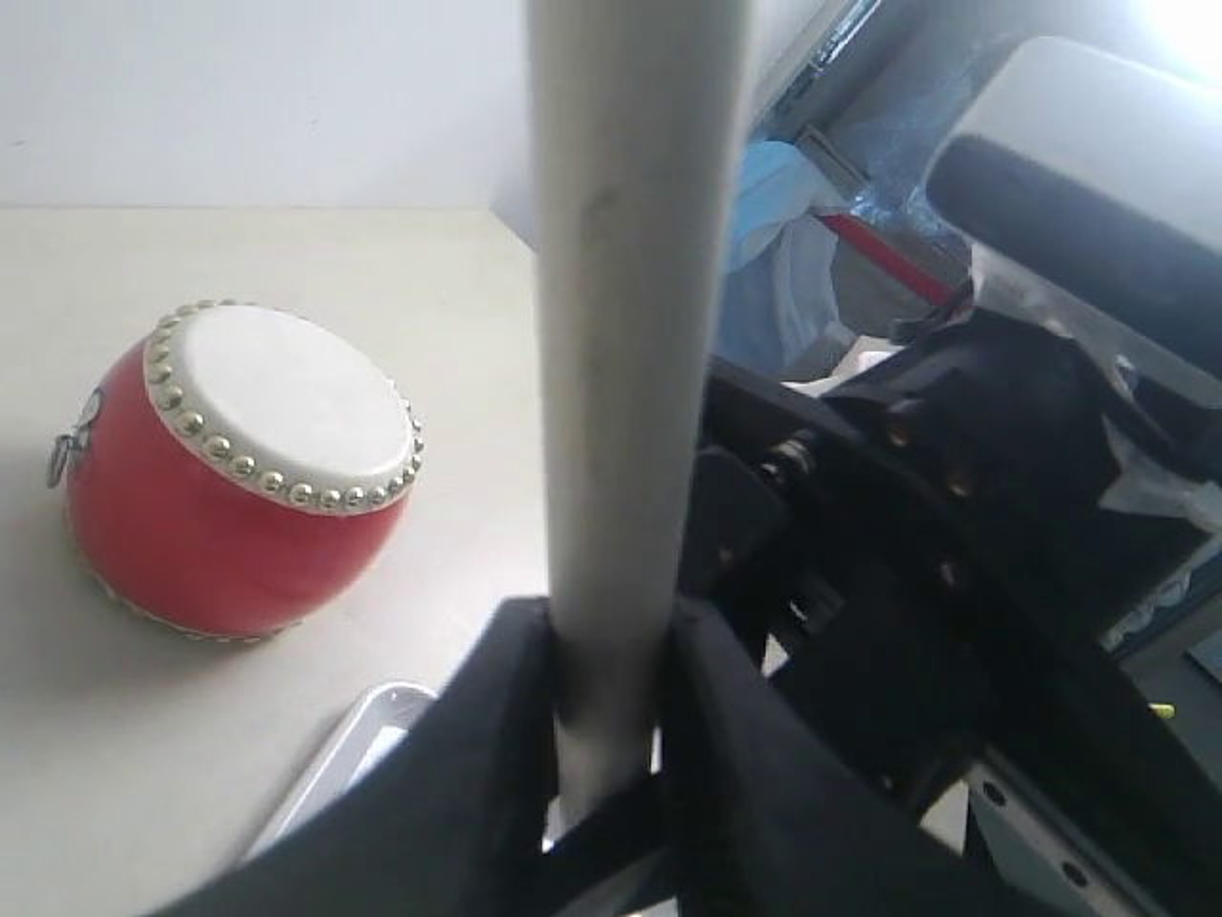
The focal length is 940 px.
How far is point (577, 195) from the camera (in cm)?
6.6
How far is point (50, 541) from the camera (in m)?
0.404
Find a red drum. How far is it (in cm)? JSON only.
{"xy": [231, 518], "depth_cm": 36.2}
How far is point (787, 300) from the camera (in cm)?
216.2
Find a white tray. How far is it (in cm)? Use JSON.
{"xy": [346, 755], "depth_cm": 41.2}
